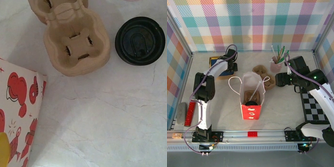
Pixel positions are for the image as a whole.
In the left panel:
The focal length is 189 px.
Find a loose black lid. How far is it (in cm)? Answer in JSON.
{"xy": [140, 41], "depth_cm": 36.3}
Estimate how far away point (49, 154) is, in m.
0.377
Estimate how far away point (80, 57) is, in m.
0.356
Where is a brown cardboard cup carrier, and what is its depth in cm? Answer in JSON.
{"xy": [67, 20], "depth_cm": 32.9}
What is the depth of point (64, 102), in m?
0.391
